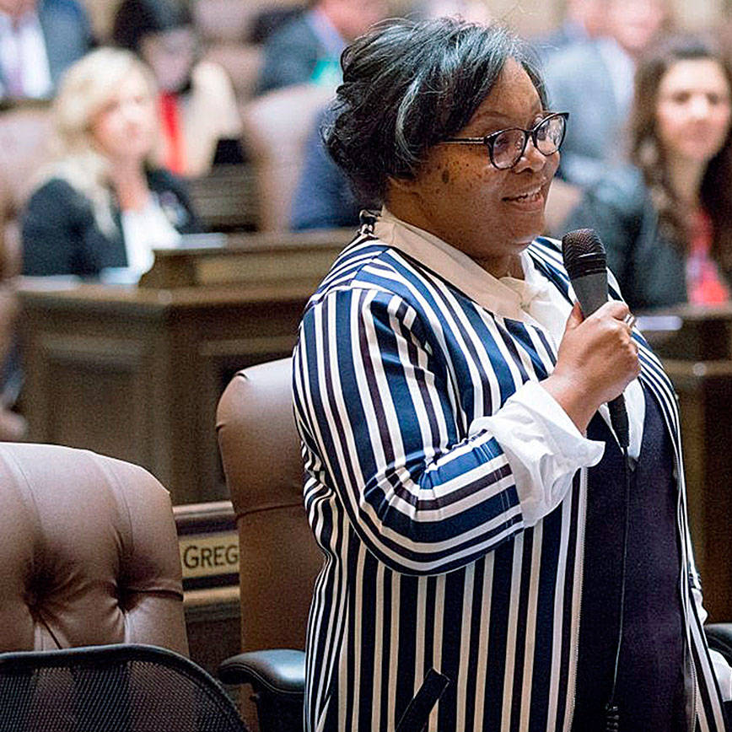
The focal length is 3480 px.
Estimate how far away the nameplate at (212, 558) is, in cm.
461.3
